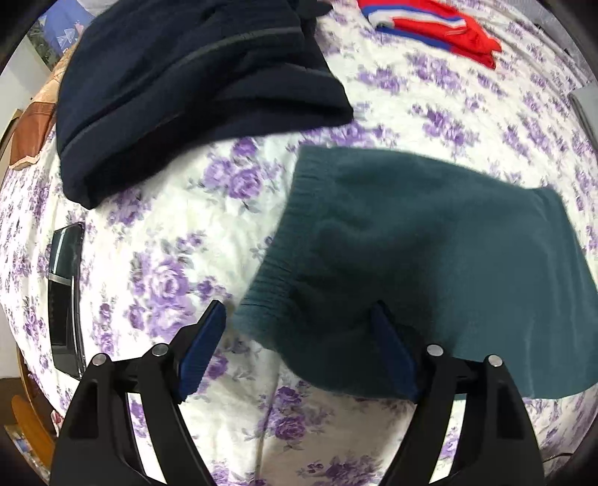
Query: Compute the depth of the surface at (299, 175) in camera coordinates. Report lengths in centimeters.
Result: 11.2 cm.
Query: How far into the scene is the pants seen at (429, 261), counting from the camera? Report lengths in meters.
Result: 0.115 m.
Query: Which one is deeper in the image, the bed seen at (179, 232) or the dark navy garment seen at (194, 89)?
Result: The bed.
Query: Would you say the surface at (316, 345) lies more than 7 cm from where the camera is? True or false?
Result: True.
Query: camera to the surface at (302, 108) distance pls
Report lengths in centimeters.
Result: 13.6 cm.
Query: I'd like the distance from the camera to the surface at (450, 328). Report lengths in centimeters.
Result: 10.8 cm.
